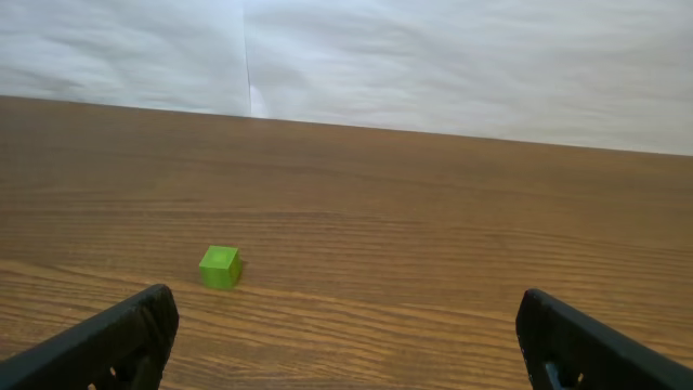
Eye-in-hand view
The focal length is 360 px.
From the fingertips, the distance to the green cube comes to 24cm.
